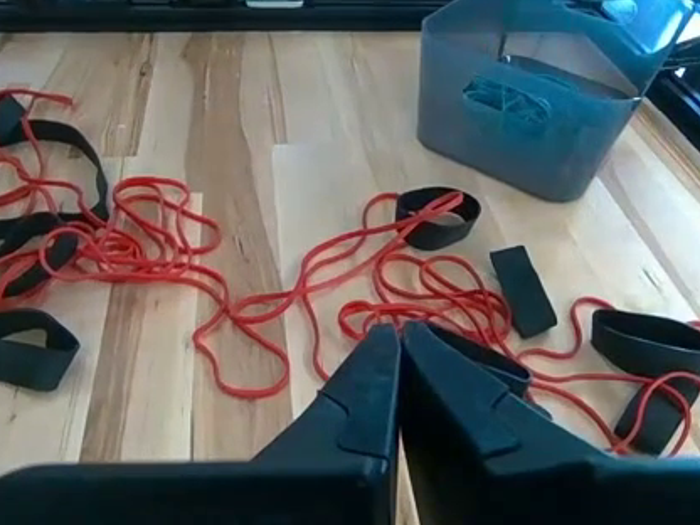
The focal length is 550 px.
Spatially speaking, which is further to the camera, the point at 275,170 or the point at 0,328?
the point at 275,170

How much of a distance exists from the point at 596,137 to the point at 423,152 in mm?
113

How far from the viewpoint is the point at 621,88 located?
45.9 centimetres

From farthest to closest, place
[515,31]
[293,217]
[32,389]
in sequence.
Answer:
[515,31]
[293,217]
[32,389]

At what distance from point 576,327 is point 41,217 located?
28.6 centimetres

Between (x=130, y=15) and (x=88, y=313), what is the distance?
0.313 m

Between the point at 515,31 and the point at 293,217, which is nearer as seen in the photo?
the point at 293,217

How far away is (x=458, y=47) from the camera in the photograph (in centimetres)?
32.3

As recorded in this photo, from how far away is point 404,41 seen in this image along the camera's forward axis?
19.51 inches

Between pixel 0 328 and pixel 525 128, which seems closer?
pixel 0 328

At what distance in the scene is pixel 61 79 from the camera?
41.3 centimetres

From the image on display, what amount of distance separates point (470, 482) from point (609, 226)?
32.1 cm

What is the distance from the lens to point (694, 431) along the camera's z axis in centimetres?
24.9

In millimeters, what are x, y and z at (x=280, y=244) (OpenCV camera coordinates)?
(-40, -10, 311)

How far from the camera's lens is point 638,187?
371 millimetres

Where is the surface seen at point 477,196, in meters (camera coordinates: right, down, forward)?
(0.082, -0.043, 0.353)

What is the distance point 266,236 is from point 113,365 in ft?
0.354

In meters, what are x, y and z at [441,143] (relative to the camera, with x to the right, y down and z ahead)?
(0.063, -0.081, 0.372)

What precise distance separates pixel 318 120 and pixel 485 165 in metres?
0.125

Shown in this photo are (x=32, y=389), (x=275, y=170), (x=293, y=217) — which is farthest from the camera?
(x=275, y=170)

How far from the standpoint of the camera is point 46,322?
0.818 feet

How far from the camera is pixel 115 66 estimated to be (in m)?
0.432

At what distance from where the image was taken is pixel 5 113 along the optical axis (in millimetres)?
346
